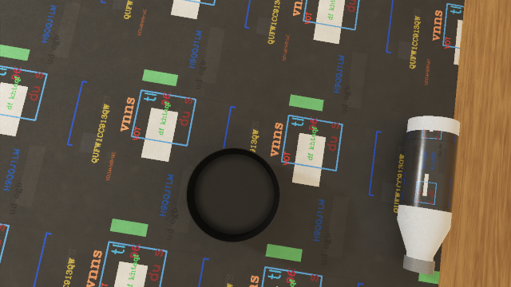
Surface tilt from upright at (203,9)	90°
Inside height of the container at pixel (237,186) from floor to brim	5cm
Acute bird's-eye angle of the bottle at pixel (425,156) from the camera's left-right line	81°
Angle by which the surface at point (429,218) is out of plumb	74°
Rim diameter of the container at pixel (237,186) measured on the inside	9cm
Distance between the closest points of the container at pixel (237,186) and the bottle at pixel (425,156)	13cm
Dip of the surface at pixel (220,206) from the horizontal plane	0°
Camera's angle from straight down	8°
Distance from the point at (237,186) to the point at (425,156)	20cm
